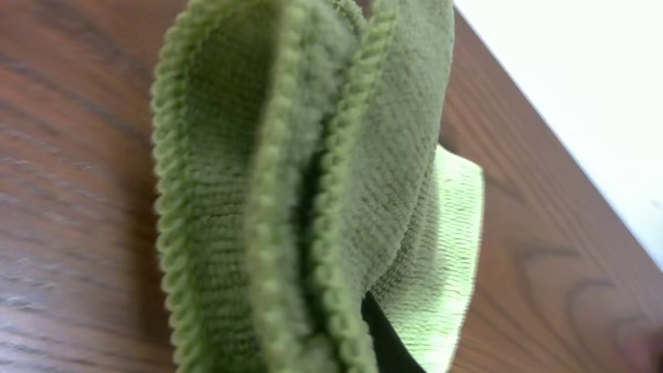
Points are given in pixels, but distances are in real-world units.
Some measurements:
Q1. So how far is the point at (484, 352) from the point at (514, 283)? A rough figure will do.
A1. 5cm.

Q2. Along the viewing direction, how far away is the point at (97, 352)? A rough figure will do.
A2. 10cm.

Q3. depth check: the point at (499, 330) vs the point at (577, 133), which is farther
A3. The point at (577, 133).

